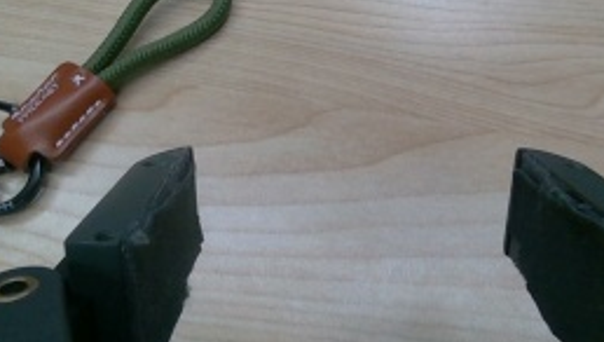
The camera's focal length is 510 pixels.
[request] Give the depth of point [558, 97] relative to the camera.
[reply] 7.0 inches.
[request] The green-loop keychain at [69, 85] — depth?
[reply] 6.9 inches.
[request] Point [387, 275] and point [354, 24]: how much farther off is the second one?
[reply] 1.7 inches.
[request] Along the camera's optical axis, how much farther is point [467, 87] than point [106, 228]?
[reply] 4.3 inches.
[request] Along the viewing direction, how far away is point [127, 115]?
[reply] 7.2 inches.
